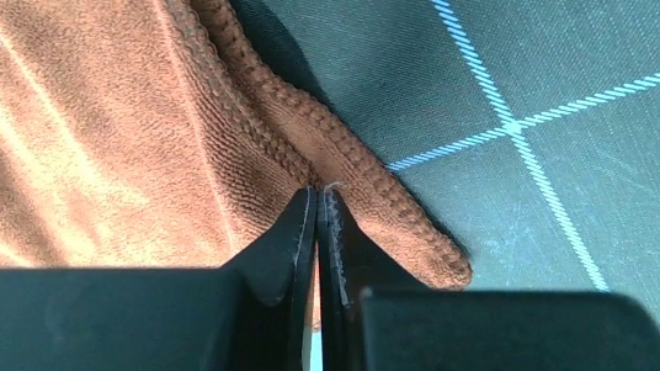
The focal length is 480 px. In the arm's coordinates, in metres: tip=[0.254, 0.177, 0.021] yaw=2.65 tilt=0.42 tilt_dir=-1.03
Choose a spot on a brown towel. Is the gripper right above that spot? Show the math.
Brown towel: pixel (111, 123)
Going straight down, the gripper lands at: (329, 180)
Error right in the picture ≈ -0.073 m
Error up in the picture ≈ 0.012 m
Picture right, in the arm's axes = (cos(yaw), sin(yaw)) = (cos(2.65), sin(2.65)) = (-0.882, 0.472)
Picture up, in the arm's axes = (-sin(yaw), cos(yaw)) = (-0.472, -0.882)
Move = error right × picture right + error up × picture up = -0.073 × (-0.882, 0.472) + 0.012 × (-0.472, -0.882) = (0.059, -0.045) m
New position = tip + move = (0.254, 0.177) + (0.059, -0.045) = (0.313, 0.132) m
Distance to move = √(0.059² + (-0.045)²) = 0.074 m
Lined up (within 0.02 m)? 0.074 ≥ 0.02, so no
